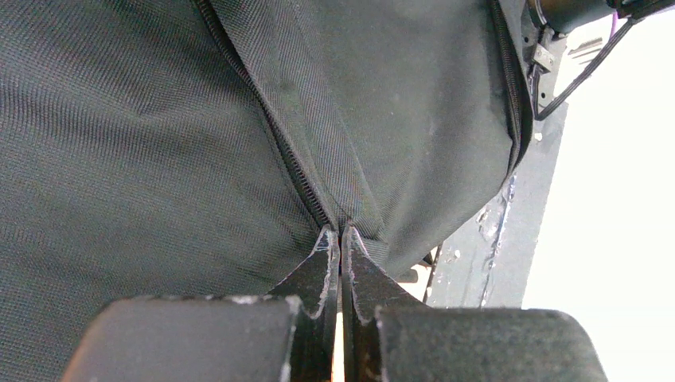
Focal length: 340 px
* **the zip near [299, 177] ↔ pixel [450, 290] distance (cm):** 21.1
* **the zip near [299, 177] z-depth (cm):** 16.3
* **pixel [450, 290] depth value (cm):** 31.0
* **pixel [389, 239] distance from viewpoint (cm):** 20.3
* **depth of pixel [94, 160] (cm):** 12.8
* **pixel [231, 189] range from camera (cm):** 15.5
